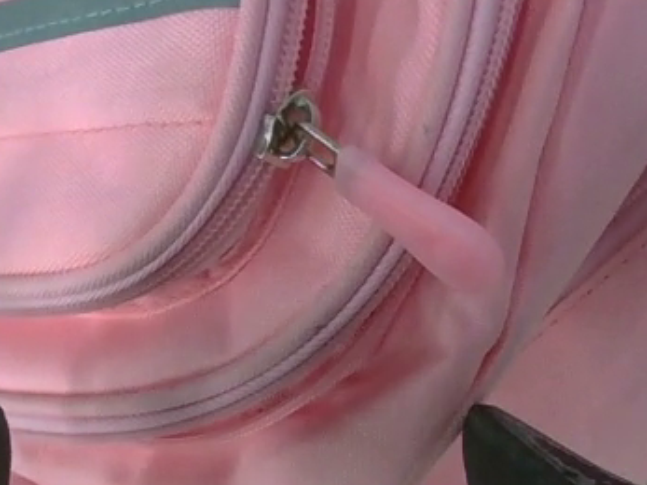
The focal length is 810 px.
Prompt: From the camera's point of view, is the bag near [28, 211] more than 0.3m away? Answer yes or no.
Response: No.

Prompt: From the viewpoint of this shot, is point [142, 120] under 0.06m away? Answer yes or no.
Response: No.

Prompt: Please determine whether point [110, 79] is closer to the camera than point [403, 222]. Answer yes or no.
Response: No.

Prompt: Please tell me the depth of point [470, 32] as seen from the camera. Use a full sentence.
Response: In camera coordinates, point [470, 32] has a depth of 0.119m.

